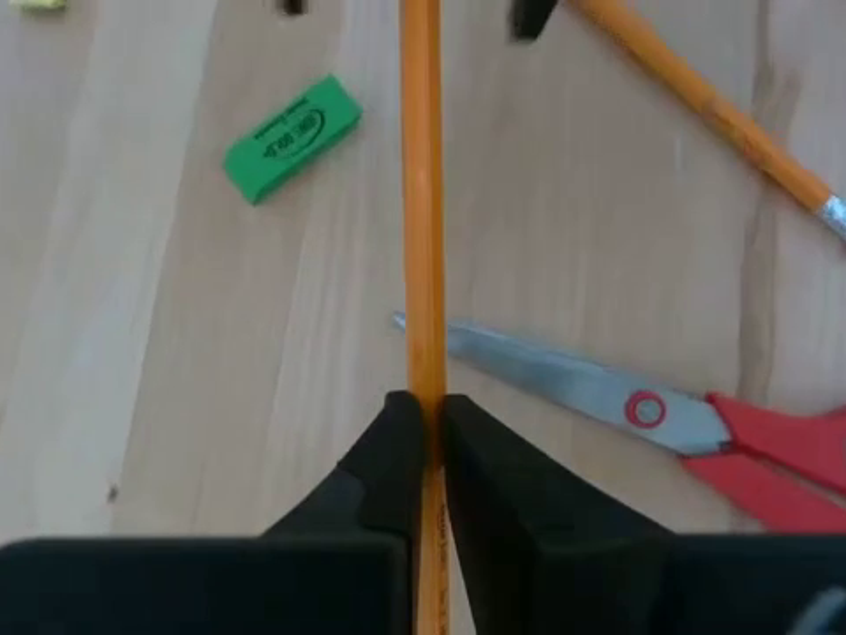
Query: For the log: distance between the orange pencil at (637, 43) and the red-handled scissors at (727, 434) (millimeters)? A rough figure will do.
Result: 127
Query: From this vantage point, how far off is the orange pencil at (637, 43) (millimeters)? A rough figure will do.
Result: 186
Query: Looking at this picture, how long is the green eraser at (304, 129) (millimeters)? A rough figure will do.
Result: 48
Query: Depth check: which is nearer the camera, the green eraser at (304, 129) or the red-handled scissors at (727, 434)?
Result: red-handled scissors
